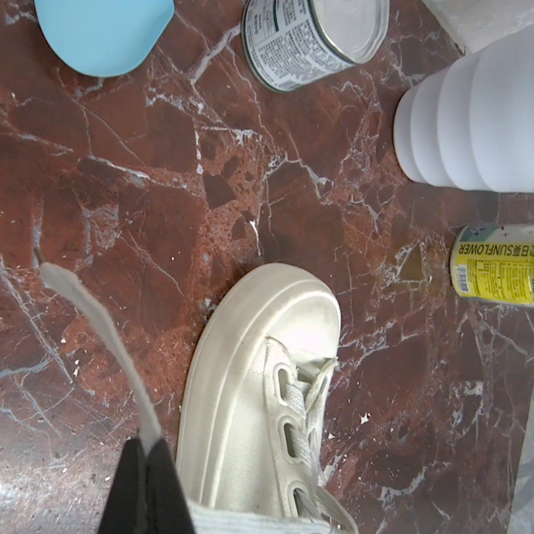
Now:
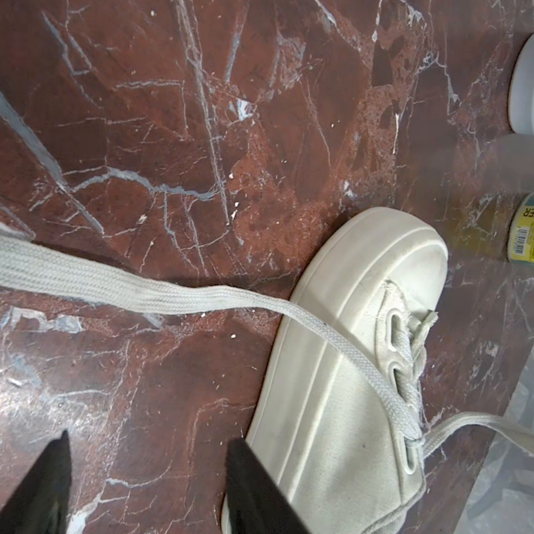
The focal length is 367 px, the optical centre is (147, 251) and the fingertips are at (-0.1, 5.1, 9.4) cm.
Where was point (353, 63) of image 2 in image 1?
[181, 200]
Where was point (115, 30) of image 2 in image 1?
out of view
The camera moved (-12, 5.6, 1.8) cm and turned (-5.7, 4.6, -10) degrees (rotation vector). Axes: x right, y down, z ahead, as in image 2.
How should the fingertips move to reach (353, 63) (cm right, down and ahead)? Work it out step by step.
Same point in image 1: (181, 200)
Lens distortion: small
With the camera's turn undone = (181, 200) rotated by (5.7, -4.6, 10) degrees = (164, 167)
Parallax in x = 164 - 353 = -189 px
Pixels from centre = 164 - 147 = 17 px
Depth = (focal length × move right - pixels from centre × move ahead) / parallax = (367 × (-12) - 17 × 1.8) / (-189) = (-4404 - 30.6) / (-189) = -4434.6 / (-189) = 23.5 cm
Right of the camera ≈ 13.3 cm
Down from the camera ≈ -11.2 cm
Offset = (right, down, depth) - fingertips = (13.3, -11.2, 23.5) - (-0.1, 5.1, 9.4) = (13.4, -16.3, 14.1) cm
Would the fingertips close on that exact spot? no
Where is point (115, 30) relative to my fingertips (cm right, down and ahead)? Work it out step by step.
Same point in image 1: out of view, so can't triangulate
Depth by eye ≈ 15.3 cm
Right of the camera ≈ -1.3 cm
Down from the camera ≈ -8.6 cm
Offset = (right, down, depth) - fingertips = (-1.3, -8.6, 15.3) - (-0.1, 5.1, 9.4) = (-1.2, -13.7, 5.9) cm
Would the fingertips close on that exact spot? no
